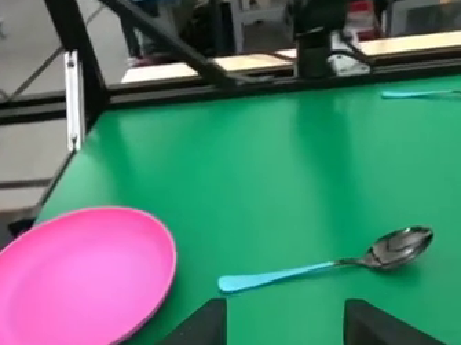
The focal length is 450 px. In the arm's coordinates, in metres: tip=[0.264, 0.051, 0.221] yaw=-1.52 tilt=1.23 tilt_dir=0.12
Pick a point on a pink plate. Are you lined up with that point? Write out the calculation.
Pink plate: pixel (72, 285)
Going straight down, the gripper lands: below the image
Error right in the image ≈ -0.222 m
Error up in the image ≈ 0.235 m
Image right, in the arm's axes = (cos(yaw), sin(yaw)) = (cos(-1.52), sin(-1.52)) = (0.051, -0.999)
Image up, in the arm's axes = (-sin(yaw), cos(yaw)) = (0.999, 0.051)
Move = error right × image right + error up × image up = -0.222 × (0.051, -0.999) + 0.235 × (0.999, 0.051) = (0.223, 0.234) m
Target = tip + move = (0.264, 0.051) + (0.223, 0.234) = (0.487, 0.285) m
Length of the move = √(0.223² + 0.234²) = 0.323 m
Lined up (within 0.02 m)? 0.323 ≥ 0.02, so no
